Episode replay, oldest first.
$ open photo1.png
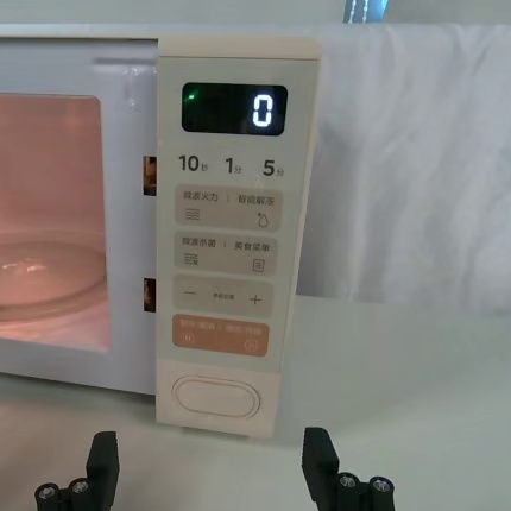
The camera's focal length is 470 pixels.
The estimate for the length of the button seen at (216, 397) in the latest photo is 56 millimeters.
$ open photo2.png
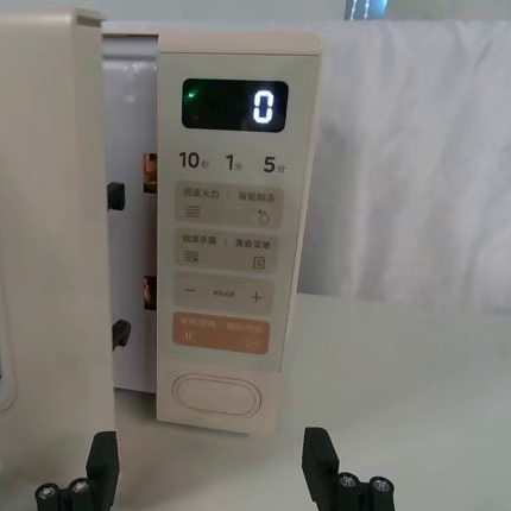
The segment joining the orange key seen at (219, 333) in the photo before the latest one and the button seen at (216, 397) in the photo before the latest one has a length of 48 millimeters.
